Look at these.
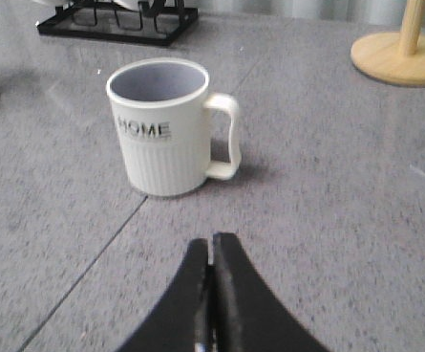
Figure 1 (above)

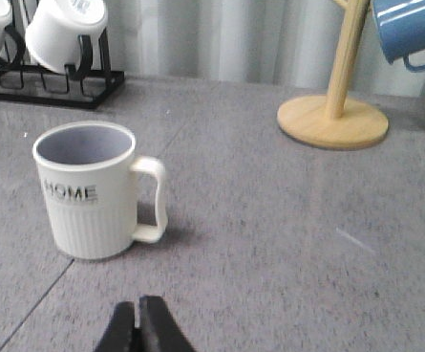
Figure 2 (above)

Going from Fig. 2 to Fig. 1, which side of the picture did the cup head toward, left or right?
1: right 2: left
1
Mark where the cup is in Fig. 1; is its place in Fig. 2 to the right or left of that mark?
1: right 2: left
2
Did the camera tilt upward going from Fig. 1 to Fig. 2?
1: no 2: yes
2
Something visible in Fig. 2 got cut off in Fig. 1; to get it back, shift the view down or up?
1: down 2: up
2
